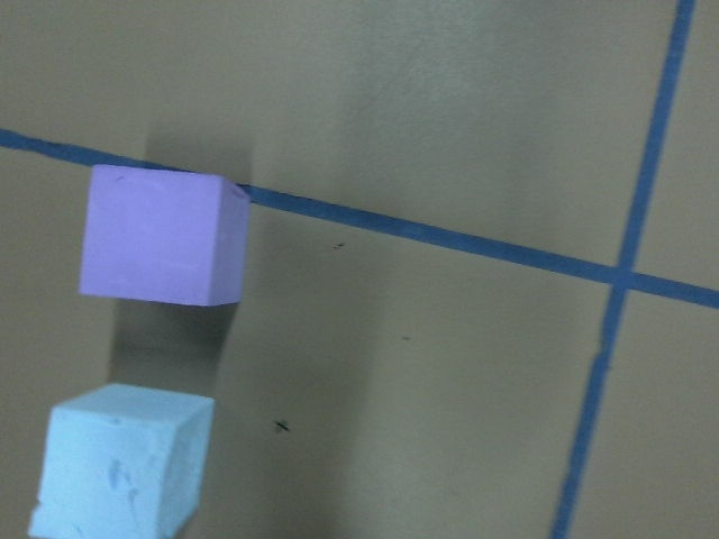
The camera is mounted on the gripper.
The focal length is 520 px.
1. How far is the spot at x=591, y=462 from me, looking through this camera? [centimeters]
29.0 cm, roughly.
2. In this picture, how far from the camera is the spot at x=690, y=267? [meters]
I'd say 0.292 m.
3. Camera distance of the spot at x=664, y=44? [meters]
Around 0.294 m.
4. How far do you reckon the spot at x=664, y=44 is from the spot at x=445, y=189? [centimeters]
Around 15.0 cm.
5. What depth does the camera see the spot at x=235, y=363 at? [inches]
Approximately 11.5 in.
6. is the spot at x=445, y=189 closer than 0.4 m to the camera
Yes
